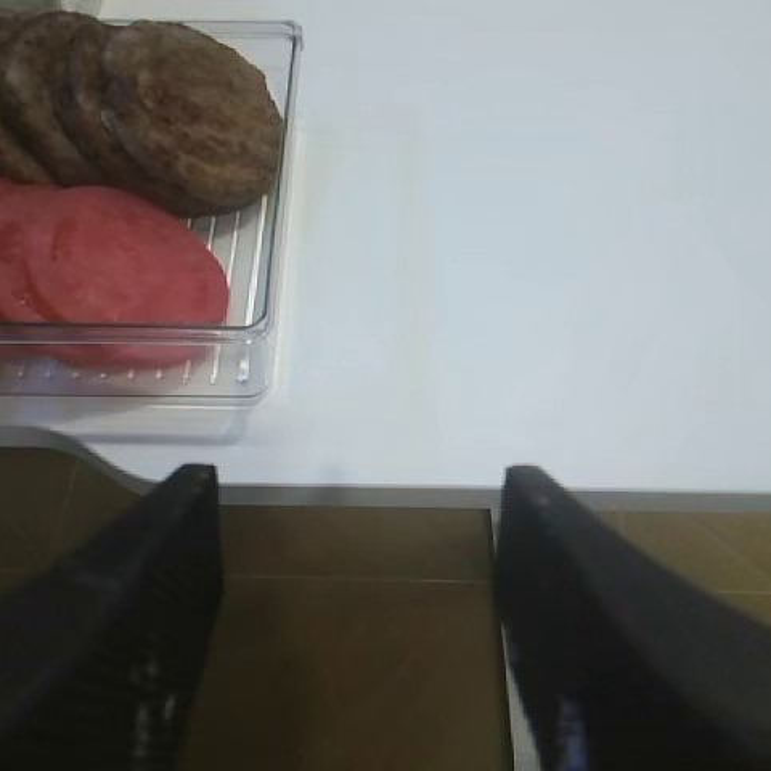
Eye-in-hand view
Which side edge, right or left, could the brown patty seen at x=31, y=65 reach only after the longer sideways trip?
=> right
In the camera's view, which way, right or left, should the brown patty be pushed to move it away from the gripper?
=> left
